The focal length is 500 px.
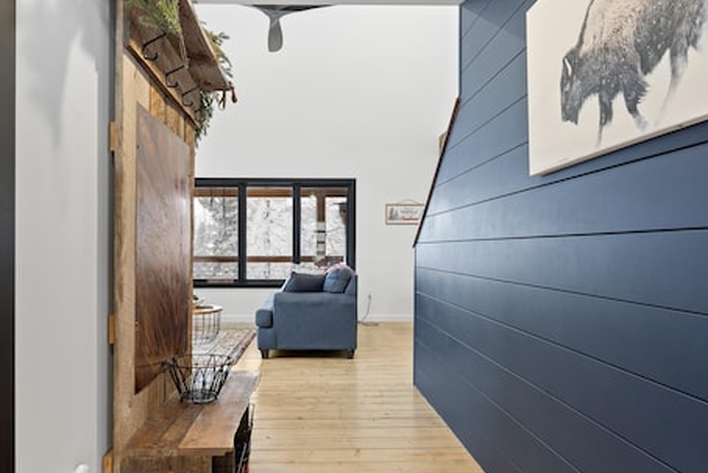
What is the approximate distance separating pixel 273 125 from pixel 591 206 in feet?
21.0

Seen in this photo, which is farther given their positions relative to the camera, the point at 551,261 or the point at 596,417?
the point at 551,261

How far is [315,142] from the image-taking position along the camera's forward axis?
24.7 ft

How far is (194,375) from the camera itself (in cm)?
198

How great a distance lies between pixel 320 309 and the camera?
490 cm

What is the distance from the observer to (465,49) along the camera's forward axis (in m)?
3.02

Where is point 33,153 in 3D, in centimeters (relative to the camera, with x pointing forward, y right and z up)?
(104, -71, 18)

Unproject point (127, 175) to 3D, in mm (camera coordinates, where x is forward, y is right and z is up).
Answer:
(1433, -679, 181)

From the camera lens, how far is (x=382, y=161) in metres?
7.63

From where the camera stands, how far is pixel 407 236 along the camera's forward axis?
762 cm

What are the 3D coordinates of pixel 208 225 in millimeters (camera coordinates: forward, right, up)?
(7431, -2242, 163)

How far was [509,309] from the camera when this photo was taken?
2.17m

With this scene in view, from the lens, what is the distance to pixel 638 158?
4.51ft

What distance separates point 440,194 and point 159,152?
2002mm

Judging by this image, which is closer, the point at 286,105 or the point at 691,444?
the point at 691,444

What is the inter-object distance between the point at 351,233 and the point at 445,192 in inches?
176

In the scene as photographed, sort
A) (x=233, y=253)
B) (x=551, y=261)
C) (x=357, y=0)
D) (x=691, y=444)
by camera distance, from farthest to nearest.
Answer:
(x=233, y=253) > (x=357, y=0) > (x=551, y=261) > (x=691, y=444)

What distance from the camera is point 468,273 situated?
270cm

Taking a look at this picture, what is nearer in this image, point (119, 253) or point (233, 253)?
point (119, 253)

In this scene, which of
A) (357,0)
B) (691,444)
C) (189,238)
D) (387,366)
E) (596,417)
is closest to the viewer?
(691,444)

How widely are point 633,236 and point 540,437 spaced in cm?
90

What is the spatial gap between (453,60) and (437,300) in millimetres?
5468

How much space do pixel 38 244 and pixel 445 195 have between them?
2.50 metres
